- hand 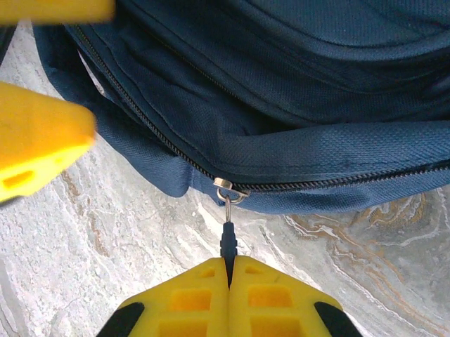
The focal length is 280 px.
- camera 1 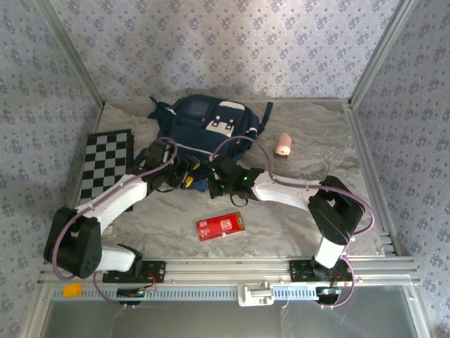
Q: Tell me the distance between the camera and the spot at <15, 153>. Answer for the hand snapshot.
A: approximately 3.3 inches
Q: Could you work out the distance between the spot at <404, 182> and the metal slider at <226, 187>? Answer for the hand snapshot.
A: approximately 2.6 inches
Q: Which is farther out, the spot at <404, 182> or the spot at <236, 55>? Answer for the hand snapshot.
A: the spot at <236, 55>
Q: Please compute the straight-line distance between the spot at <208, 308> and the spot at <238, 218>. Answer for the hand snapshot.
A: approximately 4.0 inches
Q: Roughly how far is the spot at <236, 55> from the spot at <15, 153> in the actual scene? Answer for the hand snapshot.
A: approximately 3.6 inches
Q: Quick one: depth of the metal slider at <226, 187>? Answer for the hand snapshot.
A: approximately 3.9 inches
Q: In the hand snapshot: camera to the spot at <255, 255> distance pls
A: approximately 6.6 inches
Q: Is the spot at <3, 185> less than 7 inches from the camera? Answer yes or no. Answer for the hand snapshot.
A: yes
